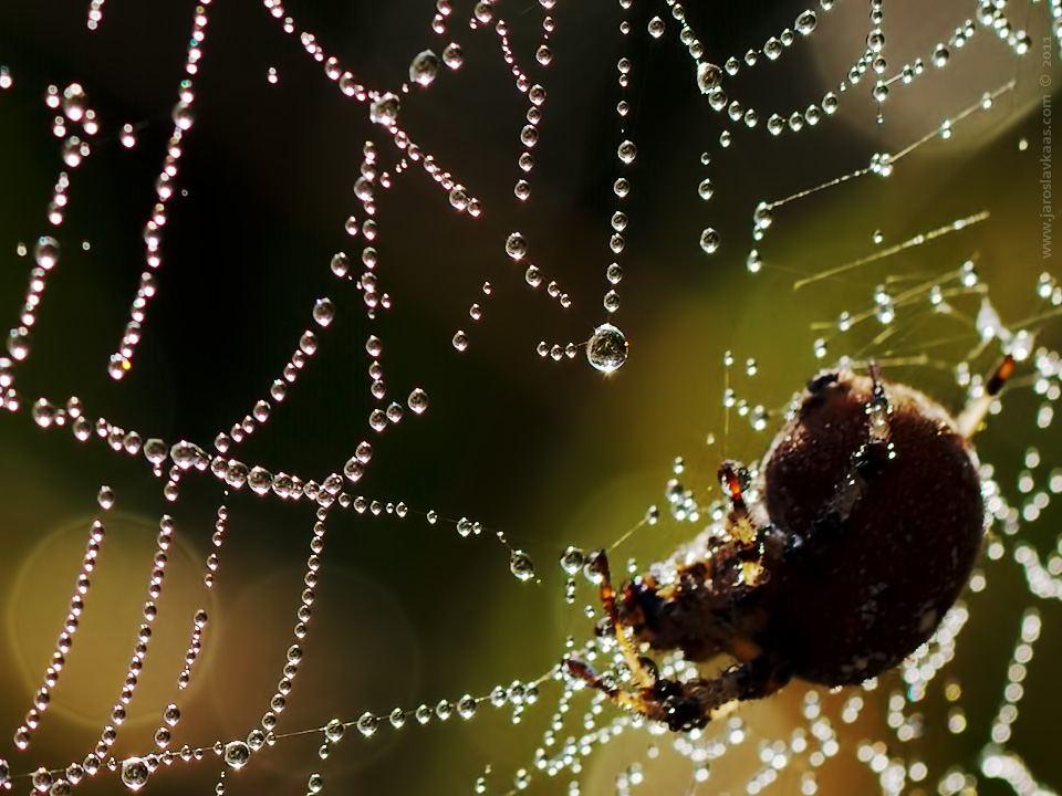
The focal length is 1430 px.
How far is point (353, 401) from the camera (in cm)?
4.6
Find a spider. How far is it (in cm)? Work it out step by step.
Position in the image: (811, 552)
Endpoints: (622, 704), (1013, 366)
Apparent span = √((1013 - 622)² + (704 - 366)²) = 517 px
Physical span ≈ 1.5 cm
Distance = focal length × physical span / apparent span = 1430 × 1.5 / 517 = 4.1 cm
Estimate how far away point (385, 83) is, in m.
0.045
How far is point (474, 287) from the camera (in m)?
0.051
